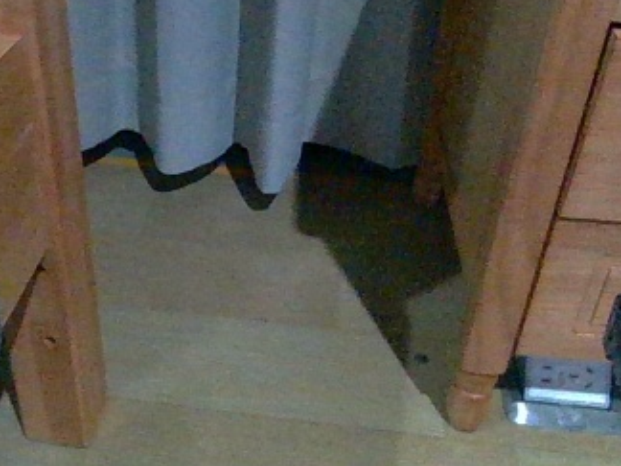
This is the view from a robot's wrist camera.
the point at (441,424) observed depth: 0.726 metres
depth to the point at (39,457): 0.673 metres
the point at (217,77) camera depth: 0.897 metres
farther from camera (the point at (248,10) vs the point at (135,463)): The point at (248,10)
